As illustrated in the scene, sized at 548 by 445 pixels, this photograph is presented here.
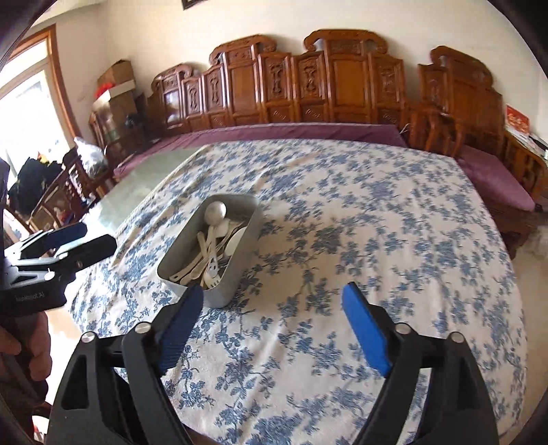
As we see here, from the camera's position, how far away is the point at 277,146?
68.2cm

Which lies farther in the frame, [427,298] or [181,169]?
[181,169]

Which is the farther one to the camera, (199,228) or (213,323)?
(199,228)

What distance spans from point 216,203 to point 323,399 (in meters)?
0.373

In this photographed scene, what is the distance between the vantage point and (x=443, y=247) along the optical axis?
29.4 centimetres

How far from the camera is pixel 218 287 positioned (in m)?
0.263

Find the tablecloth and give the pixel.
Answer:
(376, 212)

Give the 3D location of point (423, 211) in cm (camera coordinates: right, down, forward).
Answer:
(32.2, -4.2, 36.5)

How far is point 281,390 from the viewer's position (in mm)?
199

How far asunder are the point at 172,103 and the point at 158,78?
0.329 metres

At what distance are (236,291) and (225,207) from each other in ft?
0.629

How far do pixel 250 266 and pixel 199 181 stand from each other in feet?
1.195

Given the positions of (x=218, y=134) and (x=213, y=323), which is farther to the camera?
(x=218, y=134)

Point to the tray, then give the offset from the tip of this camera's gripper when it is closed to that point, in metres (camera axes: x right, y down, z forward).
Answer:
[253,223], offset (-0.033, -0.050, 0.223)

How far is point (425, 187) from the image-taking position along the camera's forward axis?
0.419 m

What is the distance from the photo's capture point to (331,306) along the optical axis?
27.1 centimetres

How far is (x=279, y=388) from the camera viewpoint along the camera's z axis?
20.1 centimetres

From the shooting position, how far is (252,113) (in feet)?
4.242

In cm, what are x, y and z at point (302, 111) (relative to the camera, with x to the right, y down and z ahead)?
(18.9, -76.3, 117.6)
